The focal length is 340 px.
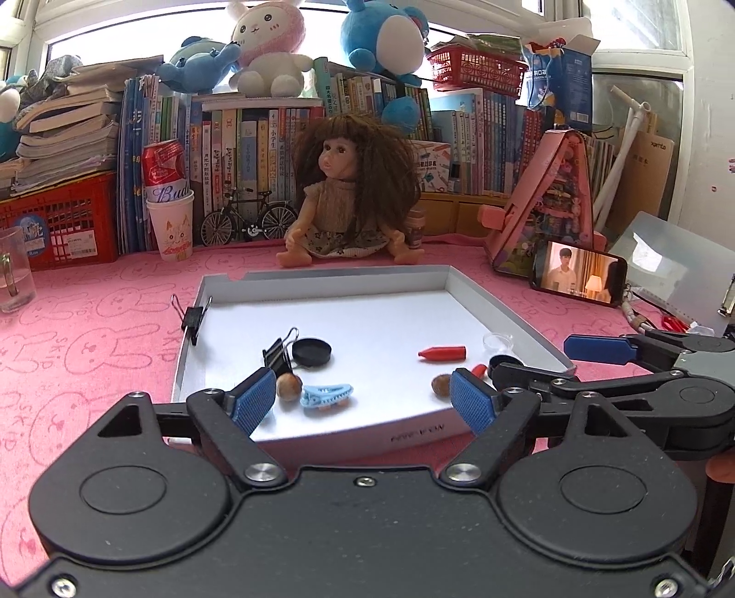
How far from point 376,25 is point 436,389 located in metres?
0.612

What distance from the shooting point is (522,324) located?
0.309m

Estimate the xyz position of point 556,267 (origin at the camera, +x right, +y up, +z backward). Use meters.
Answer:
(0.287, 0.034, -0.457)

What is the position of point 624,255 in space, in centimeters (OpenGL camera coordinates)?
(53.3, 7.3, -55.8)

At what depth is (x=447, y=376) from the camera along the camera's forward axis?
0.836ft

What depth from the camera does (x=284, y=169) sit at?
555mm

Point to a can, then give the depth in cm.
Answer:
(164,165), 39.3 cm

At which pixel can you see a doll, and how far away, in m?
(354,193), 0.490 m

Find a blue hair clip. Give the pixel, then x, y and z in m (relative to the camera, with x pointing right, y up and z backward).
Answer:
(327,394), at (-0.026, -0.072, -0.229)

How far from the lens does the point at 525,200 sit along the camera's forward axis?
0.471 metres

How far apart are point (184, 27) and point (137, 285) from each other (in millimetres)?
586

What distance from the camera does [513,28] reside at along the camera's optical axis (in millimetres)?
661

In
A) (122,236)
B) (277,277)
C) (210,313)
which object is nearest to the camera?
(210,313)

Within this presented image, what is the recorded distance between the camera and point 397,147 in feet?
1.505

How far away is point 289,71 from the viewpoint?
509mm

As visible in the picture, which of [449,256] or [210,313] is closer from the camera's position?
[210,313]

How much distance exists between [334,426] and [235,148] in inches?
18.98

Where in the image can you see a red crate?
[60, 226]

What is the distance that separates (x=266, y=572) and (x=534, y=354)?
307 mm

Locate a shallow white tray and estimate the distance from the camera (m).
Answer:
(322, 281), 0.382 m

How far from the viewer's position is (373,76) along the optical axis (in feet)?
1.829

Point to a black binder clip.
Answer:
[278,354]

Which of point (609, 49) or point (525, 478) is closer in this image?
point (525, 478)
